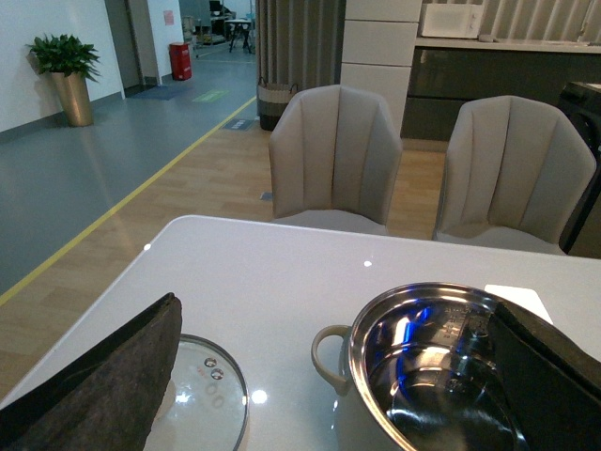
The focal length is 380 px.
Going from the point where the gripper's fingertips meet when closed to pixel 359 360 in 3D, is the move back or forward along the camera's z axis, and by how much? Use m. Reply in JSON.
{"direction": "forward", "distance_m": 0.259}

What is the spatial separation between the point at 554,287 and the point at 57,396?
2.664ft

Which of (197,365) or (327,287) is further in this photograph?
(327,287)

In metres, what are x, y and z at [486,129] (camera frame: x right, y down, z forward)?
(0.632, -0.343, 1.256)

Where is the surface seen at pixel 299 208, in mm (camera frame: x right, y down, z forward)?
(-2, -94, 1539)

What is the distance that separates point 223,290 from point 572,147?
1.193 meters

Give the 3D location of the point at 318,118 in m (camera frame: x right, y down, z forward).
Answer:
(0.071, -0.416, 1.390)

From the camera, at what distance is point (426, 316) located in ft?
1.463

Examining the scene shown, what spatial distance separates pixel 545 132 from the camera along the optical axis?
1.222 m

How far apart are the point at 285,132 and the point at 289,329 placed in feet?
3.044

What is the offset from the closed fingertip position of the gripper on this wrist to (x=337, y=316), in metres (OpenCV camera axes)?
(0.053, 0.118, 0.512)

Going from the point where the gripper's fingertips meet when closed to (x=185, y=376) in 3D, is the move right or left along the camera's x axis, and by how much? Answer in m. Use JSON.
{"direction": "left", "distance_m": 0.162}

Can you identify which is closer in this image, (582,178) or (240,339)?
(240,339)

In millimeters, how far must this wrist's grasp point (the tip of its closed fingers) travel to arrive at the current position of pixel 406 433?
382

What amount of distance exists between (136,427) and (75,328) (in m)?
0.596

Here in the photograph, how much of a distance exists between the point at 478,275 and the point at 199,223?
600mm

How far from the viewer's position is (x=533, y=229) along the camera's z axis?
1.371 m

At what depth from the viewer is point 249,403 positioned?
1.548ft

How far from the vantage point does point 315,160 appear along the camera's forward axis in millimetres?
1459

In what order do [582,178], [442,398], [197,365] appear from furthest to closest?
[582,178] > [197,365] > [442,398]

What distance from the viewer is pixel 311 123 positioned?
1.394 m

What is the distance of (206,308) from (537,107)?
121.8 centimetres

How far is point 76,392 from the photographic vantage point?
64 millimetres

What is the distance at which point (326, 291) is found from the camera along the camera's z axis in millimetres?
668

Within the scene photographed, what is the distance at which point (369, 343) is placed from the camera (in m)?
0.399

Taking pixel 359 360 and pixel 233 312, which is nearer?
pixel 359 360

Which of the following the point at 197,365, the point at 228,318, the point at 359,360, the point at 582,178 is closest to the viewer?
the point at 359,360
